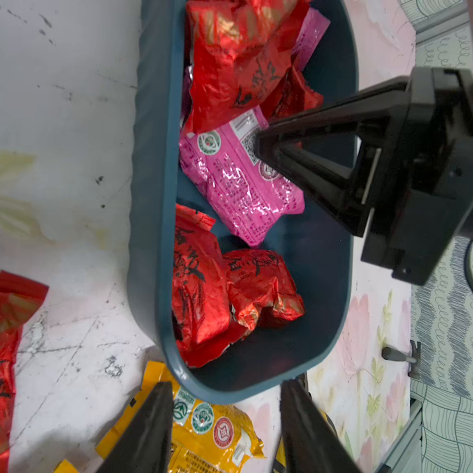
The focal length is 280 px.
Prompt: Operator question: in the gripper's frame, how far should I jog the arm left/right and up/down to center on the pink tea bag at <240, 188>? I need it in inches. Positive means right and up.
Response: (0.3, 1.5)

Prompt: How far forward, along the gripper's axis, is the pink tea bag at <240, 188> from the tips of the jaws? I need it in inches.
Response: 4.1

